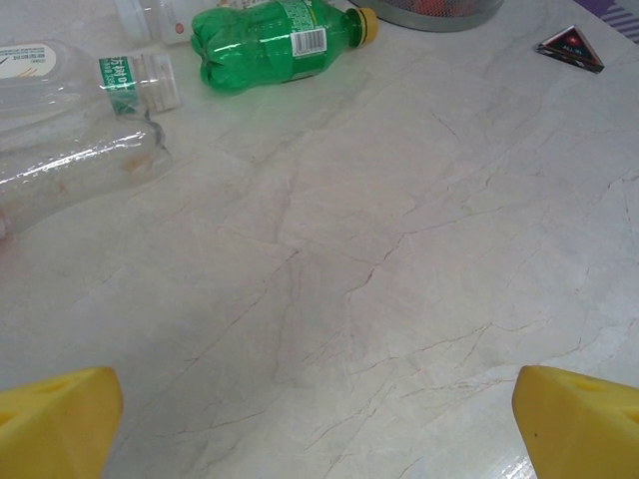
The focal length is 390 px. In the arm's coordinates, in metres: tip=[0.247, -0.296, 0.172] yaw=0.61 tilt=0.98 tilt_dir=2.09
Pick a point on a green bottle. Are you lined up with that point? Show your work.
Green bottle: pixel (281, 41)
Spot straight below the gripper: (281, 433)
Offset right in the image ≈ -0.013 m
Offset up in the image ≈ 0.271 m
Image right, in the arm's axes = (cos(yaw), sin(yaw)) = (cos(0.61), sin(0.61)) = (0.820, 0.573)
Image up, in the arm's axes = (-sin(yaw), cos(yaw)) = (-0.573, 0.820)
Move = offset right × image right + offset up × image up = -0.013 × (0.820, 0.573) + 0.271 × (-0.573, 0.820) = (-0.166, 0.215) m
Goal = tip + move = (0.247, -0.296) + (-0.166, 0.215) = (0.081, -0.081) m
Distance to move = √((-0.166)² + 0.215²) = 0.272 m
Lined up (within 0.02 m)? 0.272 ≥ 0.02, so no
